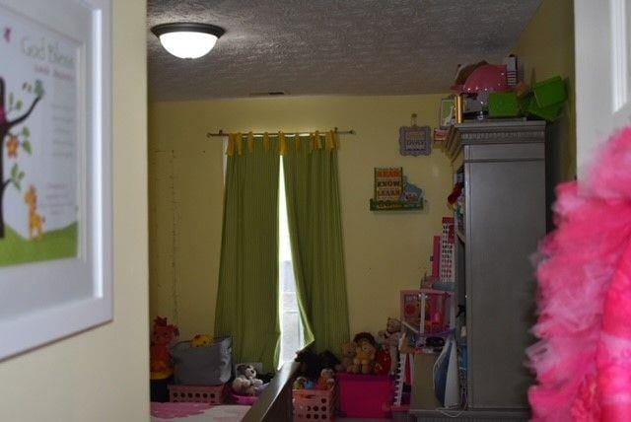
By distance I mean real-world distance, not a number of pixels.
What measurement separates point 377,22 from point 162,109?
2642 millimetres

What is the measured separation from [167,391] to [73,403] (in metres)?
4.12

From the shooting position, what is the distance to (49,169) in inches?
40.3

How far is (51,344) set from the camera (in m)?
1.06

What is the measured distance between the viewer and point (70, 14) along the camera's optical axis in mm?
1104

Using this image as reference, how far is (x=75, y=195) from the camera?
3.63ft

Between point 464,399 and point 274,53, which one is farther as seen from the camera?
point 274,53

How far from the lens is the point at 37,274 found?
3.27ft

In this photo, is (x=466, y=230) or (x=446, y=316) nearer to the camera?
(x=466, y=230)

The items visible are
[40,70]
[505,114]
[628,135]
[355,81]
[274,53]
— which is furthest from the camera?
[355,81]

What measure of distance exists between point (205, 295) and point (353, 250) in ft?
3.77

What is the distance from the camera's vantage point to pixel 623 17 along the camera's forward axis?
97 centimetres

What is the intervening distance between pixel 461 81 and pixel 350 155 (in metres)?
1.81

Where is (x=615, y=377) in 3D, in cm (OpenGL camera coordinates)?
(30, -17, -76)

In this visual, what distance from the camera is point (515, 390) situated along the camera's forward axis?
2.90m

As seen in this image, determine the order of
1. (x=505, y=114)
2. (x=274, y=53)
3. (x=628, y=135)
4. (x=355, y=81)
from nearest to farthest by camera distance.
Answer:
(x=628, y=135) < (x=505, y=114) < (x=274, y=53) < (x=355, y=81)

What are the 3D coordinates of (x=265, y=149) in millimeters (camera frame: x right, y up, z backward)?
(-357, 441, -5379)

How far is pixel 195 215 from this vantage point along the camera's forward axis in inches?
219

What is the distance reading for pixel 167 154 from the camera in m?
5.56

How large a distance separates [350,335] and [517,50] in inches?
94.3

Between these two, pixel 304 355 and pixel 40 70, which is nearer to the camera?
pixel 40 70

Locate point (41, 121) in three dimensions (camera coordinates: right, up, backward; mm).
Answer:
(-365, 119, -1002)

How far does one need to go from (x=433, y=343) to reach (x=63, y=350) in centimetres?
310
